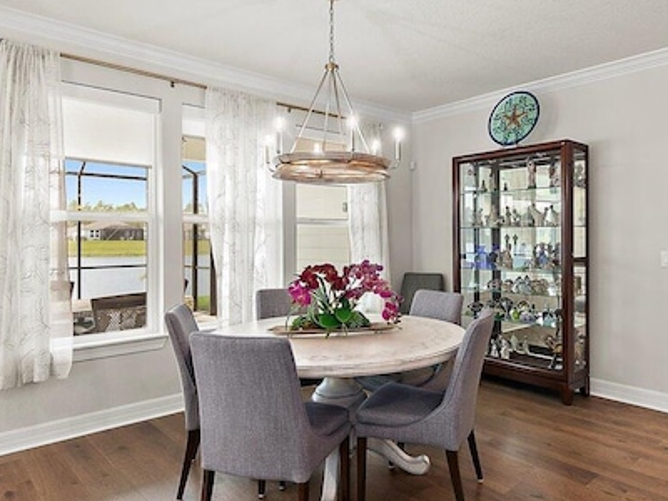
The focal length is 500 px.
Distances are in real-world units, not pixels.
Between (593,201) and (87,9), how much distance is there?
3809 mm

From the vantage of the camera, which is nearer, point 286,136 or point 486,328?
point 486,328

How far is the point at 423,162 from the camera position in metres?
5.31

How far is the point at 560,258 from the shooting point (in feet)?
12.6

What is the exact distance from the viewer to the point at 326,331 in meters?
2.66

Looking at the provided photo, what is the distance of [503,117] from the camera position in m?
4.35

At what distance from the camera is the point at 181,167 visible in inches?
155

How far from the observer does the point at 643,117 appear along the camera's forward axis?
140 inches

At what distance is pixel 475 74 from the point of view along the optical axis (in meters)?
4.04

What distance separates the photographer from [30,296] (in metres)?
3.28

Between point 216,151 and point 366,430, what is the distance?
2.52 meters

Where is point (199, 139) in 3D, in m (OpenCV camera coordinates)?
(-1.06, -0.90, 4.22)

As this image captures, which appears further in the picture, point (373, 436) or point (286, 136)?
point (286, 136)

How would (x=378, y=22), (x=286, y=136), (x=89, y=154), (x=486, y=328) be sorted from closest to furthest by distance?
1. (x=486, y=328)
2. (x=378, y=22)
3. (x=89, y=154)
4. (x=286, y=136)

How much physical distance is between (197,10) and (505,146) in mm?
2696

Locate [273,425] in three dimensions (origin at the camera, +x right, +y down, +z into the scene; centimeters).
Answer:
(-22, 67, 195)

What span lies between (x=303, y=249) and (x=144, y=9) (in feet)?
7.48

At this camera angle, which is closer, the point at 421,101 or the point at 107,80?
the point at 107,80

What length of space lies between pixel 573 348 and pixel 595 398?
497mm

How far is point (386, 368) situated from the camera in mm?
2069

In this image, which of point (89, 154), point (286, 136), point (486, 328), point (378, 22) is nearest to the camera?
point (486, 328)

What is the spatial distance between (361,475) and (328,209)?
115 inches

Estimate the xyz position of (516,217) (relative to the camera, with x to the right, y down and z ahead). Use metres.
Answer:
(1.64, -0.29, 4.27)
